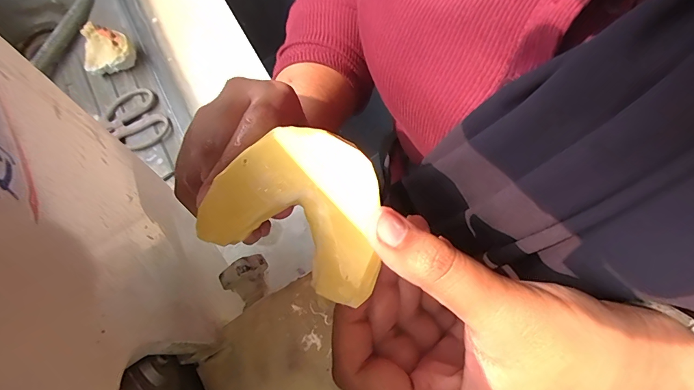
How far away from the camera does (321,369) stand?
211mm

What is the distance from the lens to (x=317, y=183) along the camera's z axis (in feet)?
0.451

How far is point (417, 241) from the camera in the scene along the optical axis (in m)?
0.123

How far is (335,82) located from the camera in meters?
0.274

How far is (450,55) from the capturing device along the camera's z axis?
187 millimetres

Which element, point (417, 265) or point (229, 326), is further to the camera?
point (229, 326)

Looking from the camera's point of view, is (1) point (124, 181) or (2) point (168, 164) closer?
(1) point (124, 181)

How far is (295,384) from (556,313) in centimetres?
14.2

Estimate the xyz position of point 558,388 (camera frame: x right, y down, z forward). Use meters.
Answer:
(0.068, 0.062, 0.124)

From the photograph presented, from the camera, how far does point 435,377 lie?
14.1cm

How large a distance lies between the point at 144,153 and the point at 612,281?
0.457 meters

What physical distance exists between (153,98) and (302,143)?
1.348 feet

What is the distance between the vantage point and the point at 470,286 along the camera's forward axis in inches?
4.77

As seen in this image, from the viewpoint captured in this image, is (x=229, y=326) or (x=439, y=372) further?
(x=229, y=326)

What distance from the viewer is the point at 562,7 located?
13.7cm

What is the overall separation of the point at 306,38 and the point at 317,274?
20.7cm

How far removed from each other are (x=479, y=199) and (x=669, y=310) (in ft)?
0.274

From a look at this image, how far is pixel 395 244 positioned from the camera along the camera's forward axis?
12.2 centimetres

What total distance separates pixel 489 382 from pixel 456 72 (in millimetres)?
136

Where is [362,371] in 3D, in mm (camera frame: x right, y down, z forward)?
(6, 65, 143)

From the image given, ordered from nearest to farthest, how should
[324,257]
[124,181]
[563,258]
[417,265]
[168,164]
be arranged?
1. [417,265]
2. [324,257]
3. [563,258]
4. [124,181]
5. [168,164]

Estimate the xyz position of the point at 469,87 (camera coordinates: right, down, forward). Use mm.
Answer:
(59, -51, 186)

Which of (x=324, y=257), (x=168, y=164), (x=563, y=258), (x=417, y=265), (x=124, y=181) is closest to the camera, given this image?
(x=417, y=265)
